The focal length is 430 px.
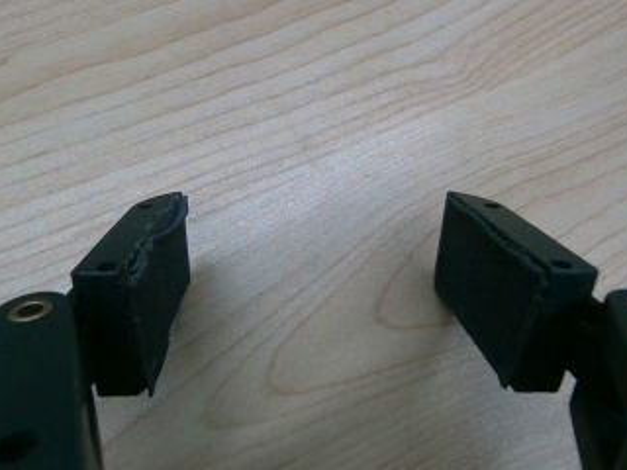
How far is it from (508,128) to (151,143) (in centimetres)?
10.7

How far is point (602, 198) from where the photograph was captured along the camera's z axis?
124 mm

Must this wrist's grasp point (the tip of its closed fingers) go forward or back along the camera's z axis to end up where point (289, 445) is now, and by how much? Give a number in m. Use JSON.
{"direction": "back", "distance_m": 0.018}

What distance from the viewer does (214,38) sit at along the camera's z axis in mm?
141

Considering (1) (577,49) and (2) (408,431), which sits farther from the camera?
(1) (577,49)

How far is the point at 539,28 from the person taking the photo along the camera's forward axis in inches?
6.06

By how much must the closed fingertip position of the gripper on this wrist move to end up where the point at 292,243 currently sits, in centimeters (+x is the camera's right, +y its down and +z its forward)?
(-0.3, 0.7, 0.3)

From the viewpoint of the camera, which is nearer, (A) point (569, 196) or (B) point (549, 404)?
(B) point (549, 404)

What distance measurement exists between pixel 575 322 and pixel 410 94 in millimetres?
89

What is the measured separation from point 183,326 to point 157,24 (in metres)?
0.106

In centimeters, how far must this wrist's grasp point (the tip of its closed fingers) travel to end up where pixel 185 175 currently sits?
3.7

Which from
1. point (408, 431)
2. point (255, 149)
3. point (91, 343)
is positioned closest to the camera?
point (91, 343)

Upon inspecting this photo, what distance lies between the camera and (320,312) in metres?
0.103

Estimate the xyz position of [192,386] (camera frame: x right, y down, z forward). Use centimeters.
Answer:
(-2.7, 3.4, 9.4)

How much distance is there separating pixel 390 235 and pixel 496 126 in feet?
0.171

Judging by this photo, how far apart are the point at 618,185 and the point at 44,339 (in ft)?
0.477

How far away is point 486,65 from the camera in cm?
14.4

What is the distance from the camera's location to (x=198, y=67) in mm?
135

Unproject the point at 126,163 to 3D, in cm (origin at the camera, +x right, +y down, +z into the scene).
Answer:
(-5.3, -2.0, 11.8)

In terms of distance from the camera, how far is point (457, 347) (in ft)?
0.335

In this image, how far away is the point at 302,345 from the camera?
100mm

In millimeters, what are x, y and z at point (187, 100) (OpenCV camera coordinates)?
(-39, -41, 129)

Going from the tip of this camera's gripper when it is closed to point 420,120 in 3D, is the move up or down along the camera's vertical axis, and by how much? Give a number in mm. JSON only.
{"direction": "up", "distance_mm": 30}

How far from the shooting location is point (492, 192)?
0.400 ft

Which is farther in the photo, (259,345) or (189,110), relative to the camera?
(189,110)

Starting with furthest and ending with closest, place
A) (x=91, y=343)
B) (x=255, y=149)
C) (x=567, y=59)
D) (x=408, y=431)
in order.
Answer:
(x=567, y=59) → (x=255, y=149) → (x=408, y=431) → (x=91, y=343)
